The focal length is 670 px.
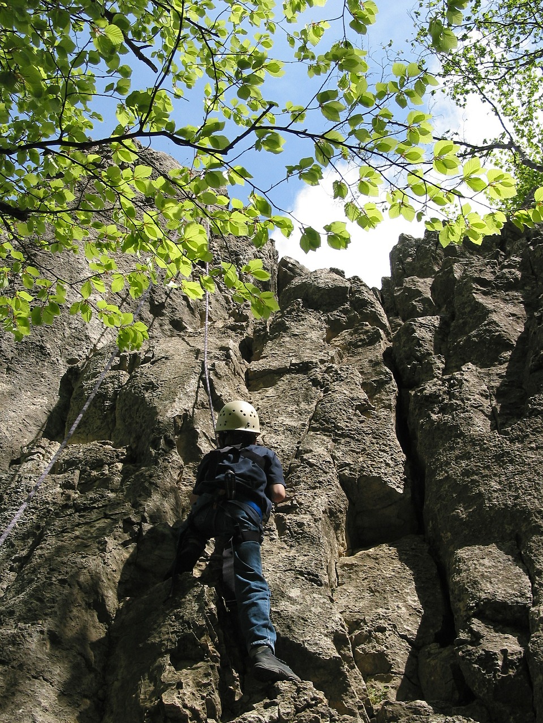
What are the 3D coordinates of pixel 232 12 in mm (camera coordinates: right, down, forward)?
(-505, -4557, 8664)

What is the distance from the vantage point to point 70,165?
737 cm

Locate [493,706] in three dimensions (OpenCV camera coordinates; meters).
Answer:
(1.57, 2.45, 4.70)

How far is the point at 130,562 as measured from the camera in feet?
19.6

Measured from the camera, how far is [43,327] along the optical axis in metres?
9.66

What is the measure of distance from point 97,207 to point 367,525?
4323 millimetres

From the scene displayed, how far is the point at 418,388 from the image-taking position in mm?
7867

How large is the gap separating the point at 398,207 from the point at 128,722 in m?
4.68

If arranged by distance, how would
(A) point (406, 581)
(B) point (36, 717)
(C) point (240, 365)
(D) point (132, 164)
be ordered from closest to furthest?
1. (B) point (36, 717)
2. (A) point (406, 581)
3. (C) point (240, 365)
4. (D) point (132, 164)

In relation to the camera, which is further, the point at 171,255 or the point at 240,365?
the point at 240,365

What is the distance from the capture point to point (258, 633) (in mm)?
4926

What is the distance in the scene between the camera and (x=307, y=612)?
18.1 ft

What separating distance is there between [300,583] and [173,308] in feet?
19.0

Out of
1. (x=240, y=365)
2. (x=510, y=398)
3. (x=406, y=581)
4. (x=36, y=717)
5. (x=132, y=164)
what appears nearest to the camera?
(x=36, y=717)

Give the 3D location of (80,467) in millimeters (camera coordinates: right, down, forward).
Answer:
(-2034, 1136, 7086)

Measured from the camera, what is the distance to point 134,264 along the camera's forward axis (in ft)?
38.4

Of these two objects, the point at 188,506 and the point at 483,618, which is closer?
the point at 483,618

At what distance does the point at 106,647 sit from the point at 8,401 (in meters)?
4.25

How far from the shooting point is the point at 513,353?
25.8 feet

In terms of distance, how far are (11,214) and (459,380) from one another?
16.5 ft

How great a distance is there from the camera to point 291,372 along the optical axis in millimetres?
8727

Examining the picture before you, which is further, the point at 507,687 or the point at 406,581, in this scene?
the point at 406,581

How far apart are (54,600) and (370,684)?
2673 millimetres
